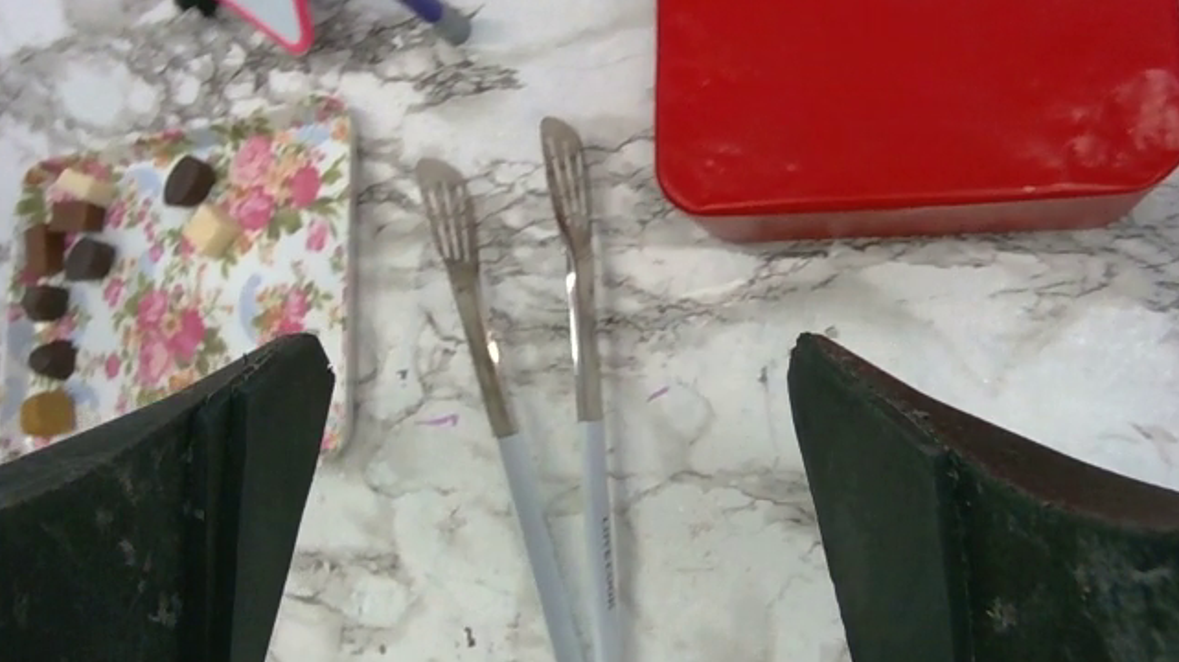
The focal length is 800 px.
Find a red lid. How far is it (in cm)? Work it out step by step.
Position in the image: (922, 48)
Endpoints: (659, 8), (1178, 8)
Size in the image = 1178 − 659 = 519 px
Physical size ≈ 18.3 cm
Depth = focal length × physical size ÷ size in the image = 800 × 18.3 ÷ 519 = 28.2 cm
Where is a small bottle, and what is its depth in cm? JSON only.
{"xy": [446, 21], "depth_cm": 43.7}
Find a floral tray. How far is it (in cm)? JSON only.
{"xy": [181, 308], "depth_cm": 50.2}
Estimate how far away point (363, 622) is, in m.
0.42
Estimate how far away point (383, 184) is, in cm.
46.1
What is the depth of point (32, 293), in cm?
53.8
